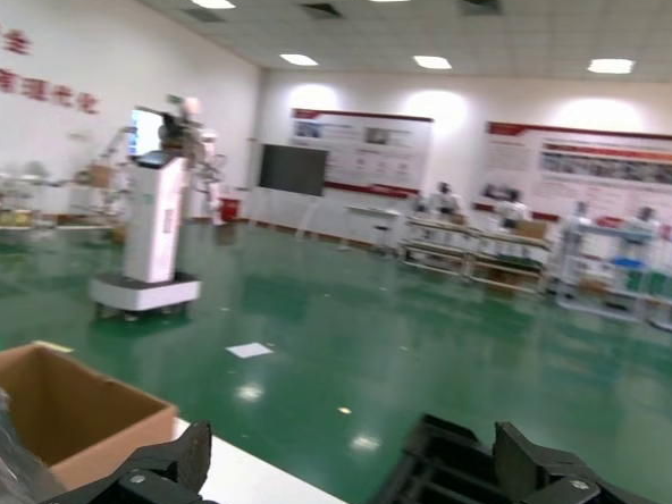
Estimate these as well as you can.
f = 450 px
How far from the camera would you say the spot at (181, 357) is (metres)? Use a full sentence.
From where the picture was taken, the spot at (181, 357) is about 2.62 m away.
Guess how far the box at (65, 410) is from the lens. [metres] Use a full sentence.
Along the camera's viewing axis, the box at (65, 410) is 0.53 m out.
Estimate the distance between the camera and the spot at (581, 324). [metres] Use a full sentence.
The spot at (581, 324) has a depth from the camera of 4.91 m.
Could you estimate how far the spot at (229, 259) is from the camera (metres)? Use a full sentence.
The picture puts the spot at (229, 259) at a depth of 5.33 m.
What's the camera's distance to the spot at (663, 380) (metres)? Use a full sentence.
Measured from the camera, the spot at (663, 380) is 3.58 m away.
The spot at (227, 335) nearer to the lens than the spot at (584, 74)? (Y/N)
Y.
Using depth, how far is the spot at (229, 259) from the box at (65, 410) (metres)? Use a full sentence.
distance from the spot at (229, 259) to the box at (65, 410) is roughly 4.89 m
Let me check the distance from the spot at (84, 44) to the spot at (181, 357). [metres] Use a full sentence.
The Euclidean distance from the spot at (84, 44) to the spot at (181, 357) measures 5.10 m.
